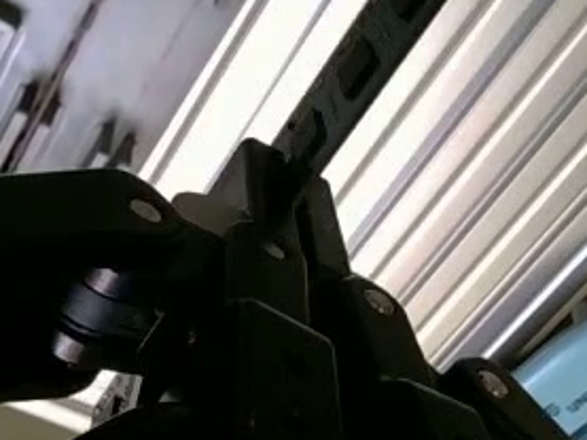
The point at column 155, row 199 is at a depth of 11.1 centimetres.
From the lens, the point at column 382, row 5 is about 13.7 centimetres away.
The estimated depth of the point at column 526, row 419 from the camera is 11.3 centimetres.
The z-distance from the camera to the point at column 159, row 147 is 36.4 centimetres.
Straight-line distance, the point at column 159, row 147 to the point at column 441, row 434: 28.9 centimetres.
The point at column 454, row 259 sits 41.1 centimetres from the camera.
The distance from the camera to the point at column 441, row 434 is 9.0 centimetres.
